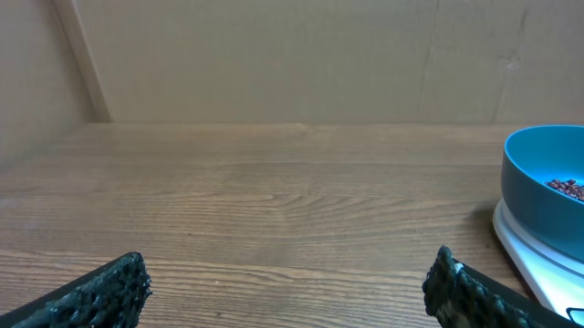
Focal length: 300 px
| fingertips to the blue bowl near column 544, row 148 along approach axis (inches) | 9 |
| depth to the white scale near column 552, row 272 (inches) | 10 |
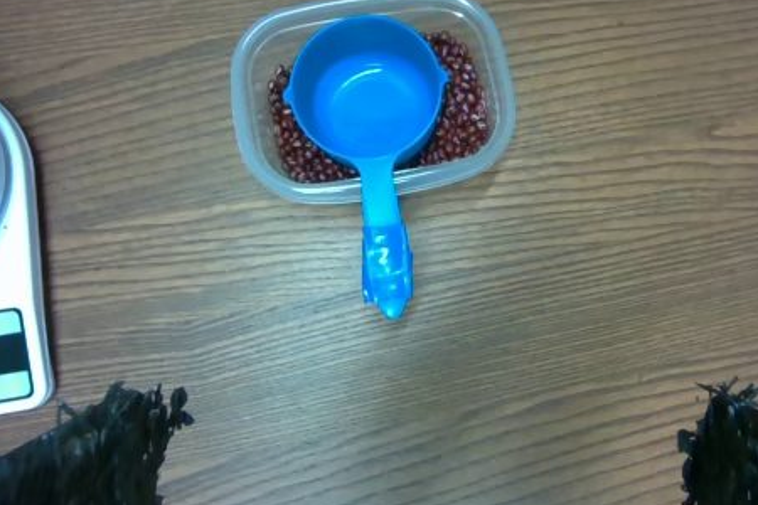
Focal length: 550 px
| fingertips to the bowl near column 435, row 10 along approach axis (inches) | 11 |
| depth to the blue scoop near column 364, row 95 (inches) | 14 |
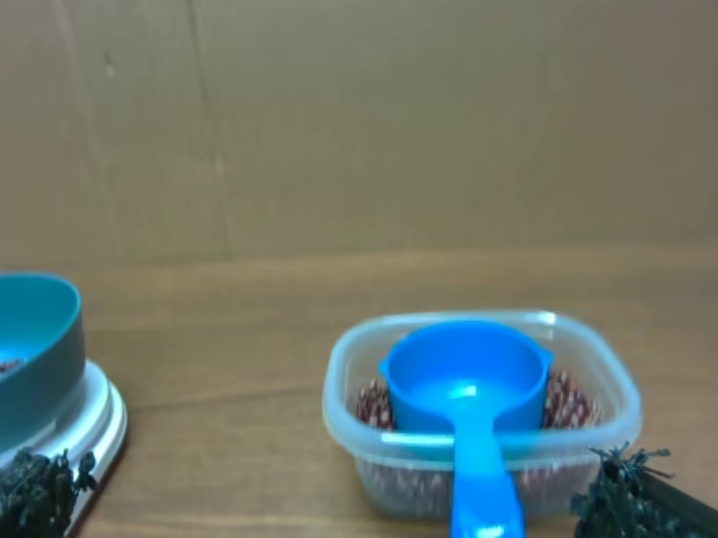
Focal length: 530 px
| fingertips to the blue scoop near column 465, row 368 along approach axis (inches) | 8 |
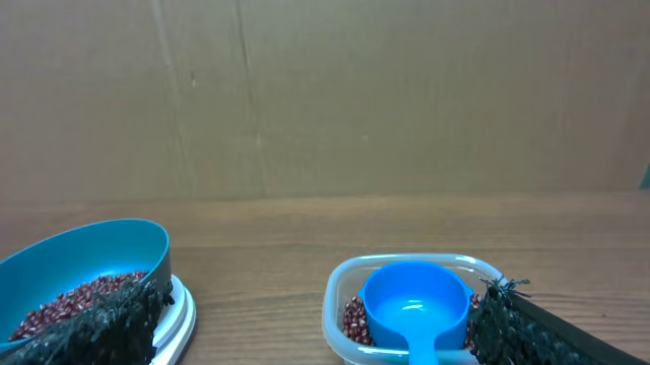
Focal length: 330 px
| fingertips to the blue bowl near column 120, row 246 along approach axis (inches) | 10 |
